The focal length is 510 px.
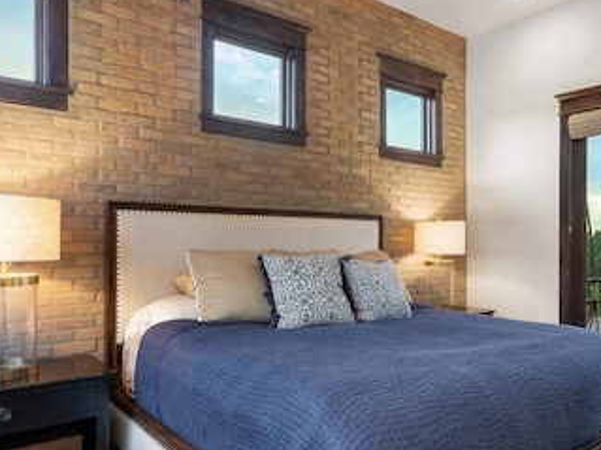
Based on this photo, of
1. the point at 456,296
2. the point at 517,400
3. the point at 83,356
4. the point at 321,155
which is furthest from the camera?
the point at 456,296

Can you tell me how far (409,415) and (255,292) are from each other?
4.86ft

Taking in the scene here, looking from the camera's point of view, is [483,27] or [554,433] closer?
[554,433]

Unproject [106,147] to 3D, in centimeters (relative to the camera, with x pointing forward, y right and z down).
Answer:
(300, -102, -42)

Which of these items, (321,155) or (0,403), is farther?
(321,155)

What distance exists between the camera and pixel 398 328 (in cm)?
257

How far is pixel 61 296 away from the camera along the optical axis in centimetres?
283

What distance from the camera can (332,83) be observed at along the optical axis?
3.91 meters

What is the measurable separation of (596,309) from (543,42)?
225cm

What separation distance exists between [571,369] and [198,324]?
170 cm

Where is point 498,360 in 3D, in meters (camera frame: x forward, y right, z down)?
(1.78, 0.73, 0.50)

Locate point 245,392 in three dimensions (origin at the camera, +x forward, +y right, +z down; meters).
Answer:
(1.71, -0.16, 0.55)

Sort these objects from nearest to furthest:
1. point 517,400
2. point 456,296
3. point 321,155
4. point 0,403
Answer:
point 517,400
point 0,403
point 321,155
point 456,296

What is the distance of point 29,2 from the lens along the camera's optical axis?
2.90 metres

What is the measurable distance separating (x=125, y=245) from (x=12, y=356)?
784 millimetres

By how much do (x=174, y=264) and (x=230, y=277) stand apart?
507 millimetres

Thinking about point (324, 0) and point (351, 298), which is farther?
point (324, 0)

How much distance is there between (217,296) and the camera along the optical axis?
8.75ft

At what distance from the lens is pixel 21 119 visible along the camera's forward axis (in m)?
2.77

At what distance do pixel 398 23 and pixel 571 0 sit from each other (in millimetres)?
1394

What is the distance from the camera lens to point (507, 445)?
4.95 feet

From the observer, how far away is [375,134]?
4.16 m

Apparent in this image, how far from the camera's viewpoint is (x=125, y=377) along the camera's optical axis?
2749 mm
